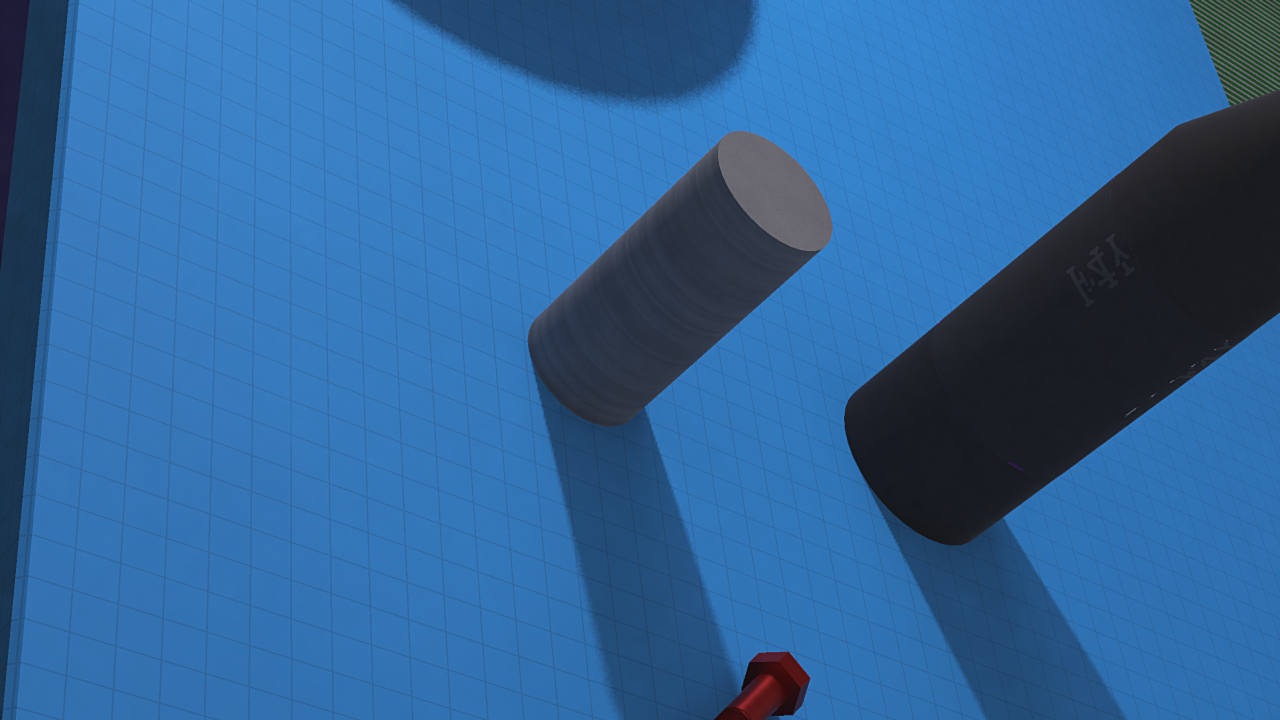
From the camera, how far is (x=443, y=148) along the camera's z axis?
0.665 meters

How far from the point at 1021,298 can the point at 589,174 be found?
0.138m

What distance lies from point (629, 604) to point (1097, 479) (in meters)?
0.259

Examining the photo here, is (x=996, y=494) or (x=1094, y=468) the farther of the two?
(x=1094, y=468)

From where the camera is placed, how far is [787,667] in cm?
60.0

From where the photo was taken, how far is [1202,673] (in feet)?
2.519

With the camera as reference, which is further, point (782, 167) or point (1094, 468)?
point (1094, 468)

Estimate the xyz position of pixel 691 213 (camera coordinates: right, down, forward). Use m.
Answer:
(0.013, -0.038, 0.593)

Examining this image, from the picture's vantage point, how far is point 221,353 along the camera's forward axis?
0.556 m

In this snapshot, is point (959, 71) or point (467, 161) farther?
point (959, 71)

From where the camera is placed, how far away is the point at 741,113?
78.9cm

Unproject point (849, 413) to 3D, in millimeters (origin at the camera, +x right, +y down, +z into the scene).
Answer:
(66, 17, 716)

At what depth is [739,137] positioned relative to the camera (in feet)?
1.979

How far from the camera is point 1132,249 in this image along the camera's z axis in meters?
0.642

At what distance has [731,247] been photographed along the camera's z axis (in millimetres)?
589

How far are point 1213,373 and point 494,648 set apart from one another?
0.446m

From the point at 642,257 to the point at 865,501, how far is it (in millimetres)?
135
